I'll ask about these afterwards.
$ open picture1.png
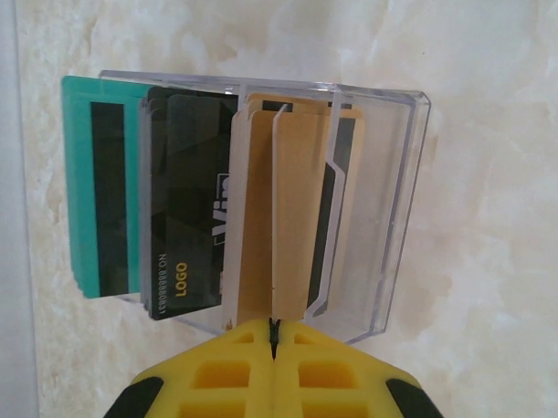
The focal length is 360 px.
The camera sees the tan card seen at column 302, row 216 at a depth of 125 millimeters.
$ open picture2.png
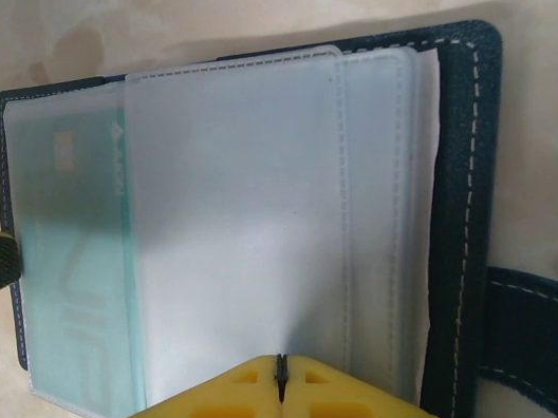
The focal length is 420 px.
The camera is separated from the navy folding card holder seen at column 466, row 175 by 74 millimeters.
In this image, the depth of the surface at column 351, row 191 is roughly 80 millimeters.
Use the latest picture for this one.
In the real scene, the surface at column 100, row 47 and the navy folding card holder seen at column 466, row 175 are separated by 109 millimeters, point to point.
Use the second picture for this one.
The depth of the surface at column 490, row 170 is 73 millimeters.
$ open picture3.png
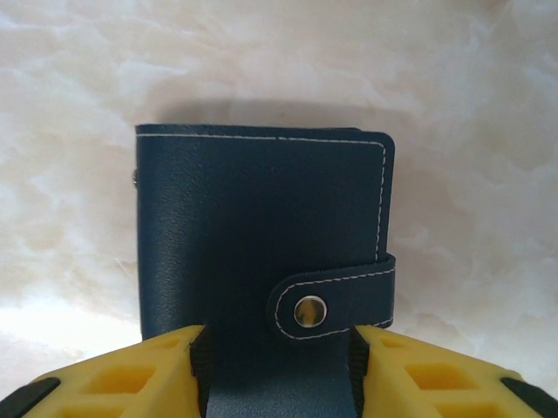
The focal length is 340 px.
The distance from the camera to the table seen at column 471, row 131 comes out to 123 millimeters.
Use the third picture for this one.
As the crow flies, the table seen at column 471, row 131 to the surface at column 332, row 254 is 72 millimeters.
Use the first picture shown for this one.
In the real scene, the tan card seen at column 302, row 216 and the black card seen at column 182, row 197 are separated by 46 millimeters, point to point.
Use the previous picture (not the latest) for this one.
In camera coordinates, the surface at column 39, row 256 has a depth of 131 millimeters.
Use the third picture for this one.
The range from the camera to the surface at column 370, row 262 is 104 millimeters.
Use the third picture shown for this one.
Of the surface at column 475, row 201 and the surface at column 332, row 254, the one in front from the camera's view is the surface at column 332, row 254.
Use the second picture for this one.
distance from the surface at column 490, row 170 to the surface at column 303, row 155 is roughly 34 millimeters
